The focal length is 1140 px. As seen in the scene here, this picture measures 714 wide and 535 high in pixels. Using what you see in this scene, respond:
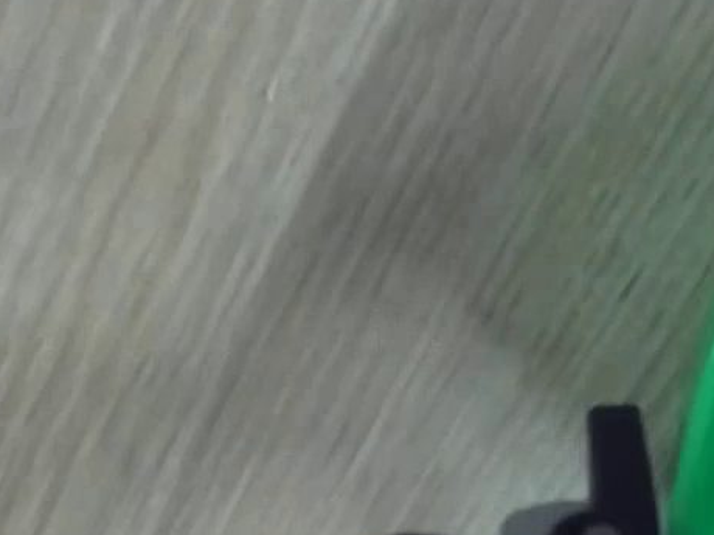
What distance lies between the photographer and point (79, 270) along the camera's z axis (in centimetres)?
18.0

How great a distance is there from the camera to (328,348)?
0.184m

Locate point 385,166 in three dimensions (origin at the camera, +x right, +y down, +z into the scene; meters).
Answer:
(0.005, -0.015, 0.177)

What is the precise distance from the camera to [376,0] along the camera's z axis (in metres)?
0.171

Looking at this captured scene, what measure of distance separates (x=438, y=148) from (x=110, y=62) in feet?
0.155

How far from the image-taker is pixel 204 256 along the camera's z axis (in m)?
0.180

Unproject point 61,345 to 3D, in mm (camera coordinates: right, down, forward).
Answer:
(-43, 12, 183)

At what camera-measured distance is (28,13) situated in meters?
0.171

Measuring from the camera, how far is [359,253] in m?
0.180

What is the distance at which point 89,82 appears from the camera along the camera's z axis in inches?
6.83

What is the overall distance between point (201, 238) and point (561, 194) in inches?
2.17

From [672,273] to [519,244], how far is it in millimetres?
26

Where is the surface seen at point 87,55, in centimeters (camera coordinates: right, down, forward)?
(-3.6, -2.9, 17.2)

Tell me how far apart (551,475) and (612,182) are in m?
0.051

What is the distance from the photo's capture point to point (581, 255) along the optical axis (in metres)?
0.181

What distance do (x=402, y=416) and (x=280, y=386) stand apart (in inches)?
0.79

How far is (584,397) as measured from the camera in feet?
0.613

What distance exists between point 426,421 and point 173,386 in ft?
0.130
